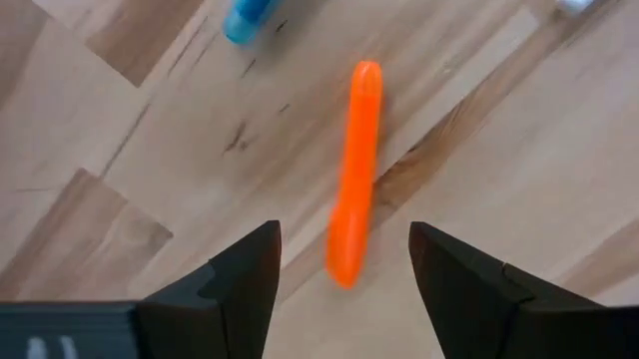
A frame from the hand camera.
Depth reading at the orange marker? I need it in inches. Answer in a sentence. From the viewpoint of this photo, the orange marker is 5 in away.
